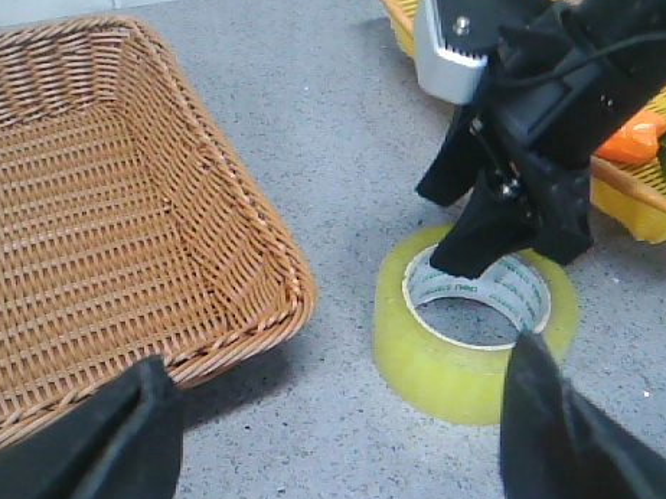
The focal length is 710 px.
**am i right that point (528, 9) is further from camera than point (85, 251)
Write 1 for yes and 0 for no.**
0

**Is point (368, 144) less than 120 cm away from where the picture was taken? Write 1 for yes and 0 for no.**
1

**What's the range from the camera to point (470, 381)? No need to be exact.**
35 cm.

**For this image, determine the depth of point (338, 375). No need to be exact.**
40 cm.

**What is the depth value of point (551, 467)? No need to be exact.**
9 cm.

